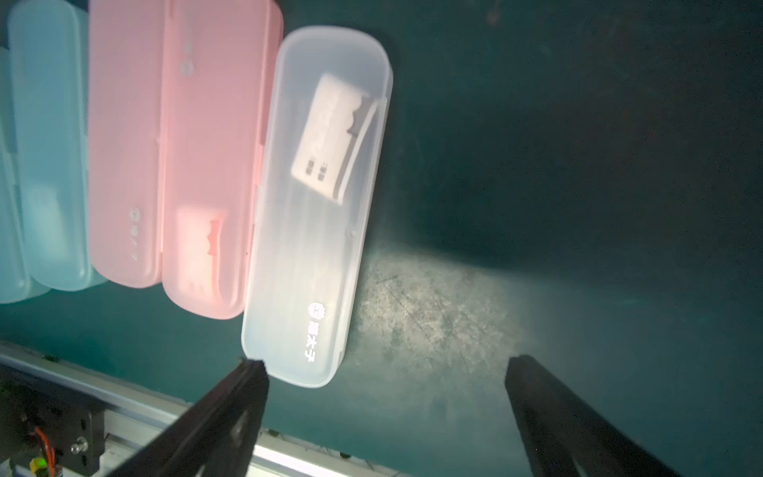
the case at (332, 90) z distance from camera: 17 cm.
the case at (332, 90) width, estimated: 8 cm.
